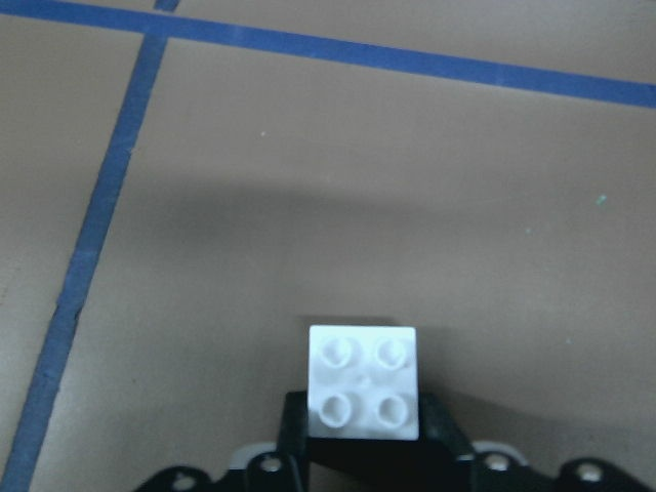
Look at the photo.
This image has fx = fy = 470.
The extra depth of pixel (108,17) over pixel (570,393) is 4.2 cm.
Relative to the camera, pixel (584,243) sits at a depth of 17.1 cm.
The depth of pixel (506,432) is 15.7 cm.
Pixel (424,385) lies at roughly 16.1 cm from the camera.
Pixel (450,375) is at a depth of 16.2 cm.
